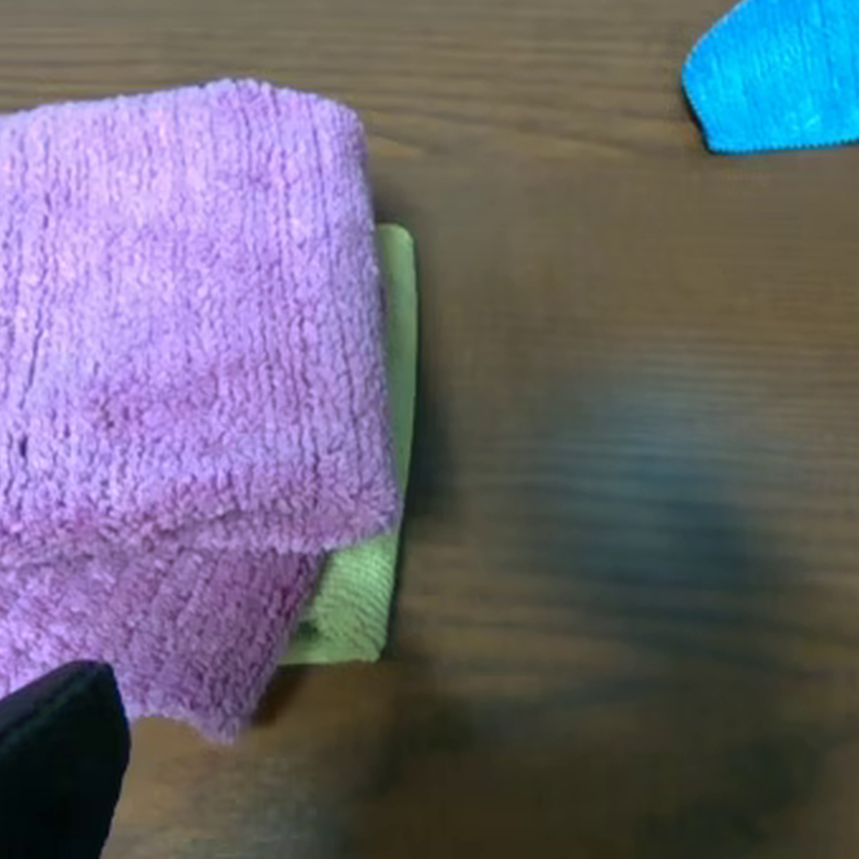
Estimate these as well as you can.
### To tow the purple cloth at (31, 462) closer to the centre of the photo, which side of it should the rope be tied to, left or right?
Right

### Would someone who claims the purple cloth at (31, 462) lies left of the image centre be mistaken?
No

